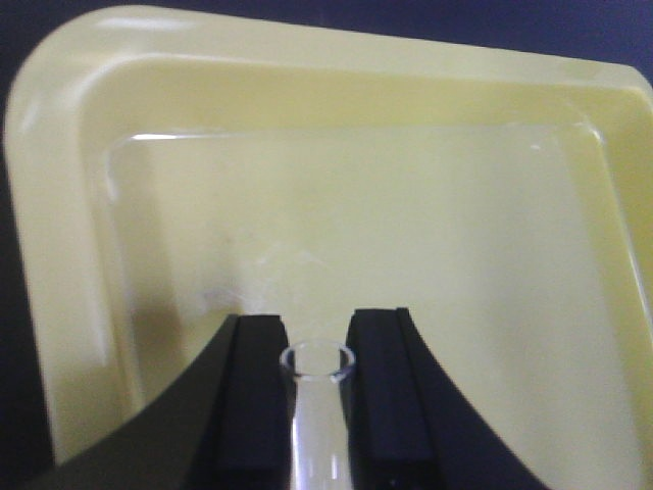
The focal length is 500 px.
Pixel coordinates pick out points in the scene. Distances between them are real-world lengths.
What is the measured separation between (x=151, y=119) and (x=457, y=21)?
179 mm

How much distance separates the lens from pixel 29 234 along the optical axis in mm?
115

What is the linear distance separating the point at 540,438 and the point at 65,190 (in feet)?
0.751

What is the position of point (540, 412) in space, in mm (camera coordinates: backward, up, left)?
(-241, -90, -107)

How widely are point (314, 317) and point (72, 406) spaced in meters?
0.090

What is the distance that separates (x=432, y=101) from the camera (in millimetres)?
213

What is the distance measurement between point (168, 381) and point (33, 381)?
0.118 ft

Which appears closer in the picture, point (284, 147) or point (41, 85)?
point (41, 85)

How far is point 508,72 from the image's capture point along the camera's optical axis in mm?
222

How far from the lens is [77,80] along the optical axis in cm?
12.5

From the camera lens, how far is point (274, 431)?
0.250 ft

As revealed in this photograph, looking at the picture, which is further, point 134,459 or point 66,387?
point 66,387

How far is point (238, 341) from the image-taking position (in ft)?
0.336

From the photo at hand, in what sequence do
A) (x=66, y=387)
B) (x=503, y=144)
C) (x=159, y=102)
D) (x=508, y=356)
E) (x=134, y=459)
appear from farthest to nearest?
(x=503, y=144)
(x=508, y=356)
(x=159, y=102)
(x=66, y=387)
(x=134, y=459)

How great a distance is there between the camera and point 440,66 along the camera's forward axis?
19.9 cm

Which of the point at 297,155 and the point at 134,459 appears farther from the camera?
the point at 297,155

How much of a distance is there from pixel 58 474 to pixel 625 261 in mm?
319

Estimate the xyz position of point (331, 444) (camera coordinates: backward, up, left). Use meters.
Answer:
(-0.129, -0.056, -0.004)

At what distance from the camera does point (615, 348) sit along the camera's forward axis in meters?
0.286

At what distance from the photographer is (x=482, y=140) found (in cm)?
25.1

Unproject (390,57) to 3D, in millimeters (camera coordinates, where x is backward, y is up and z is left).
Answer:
(-185, 61, -28)

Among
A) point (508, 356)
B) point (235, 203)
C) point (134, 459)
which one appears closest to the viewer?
point (134, 459)
